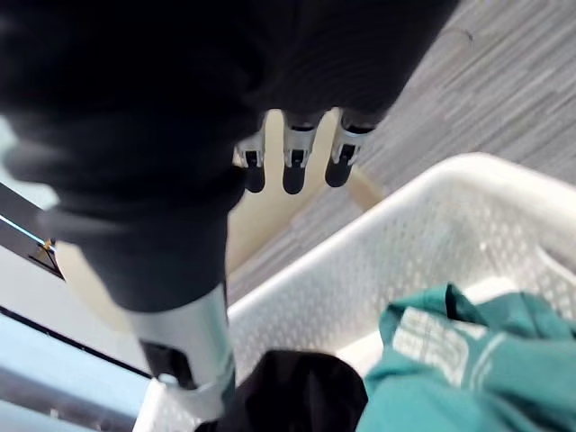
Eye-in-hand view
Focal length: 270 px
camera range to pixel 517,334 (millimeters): 160
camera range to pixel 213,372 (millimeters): 89
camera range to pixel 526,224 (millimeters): 161
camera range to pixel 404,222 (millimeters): 206
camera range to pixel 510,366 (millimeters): 122
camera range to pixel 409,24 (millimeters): 38
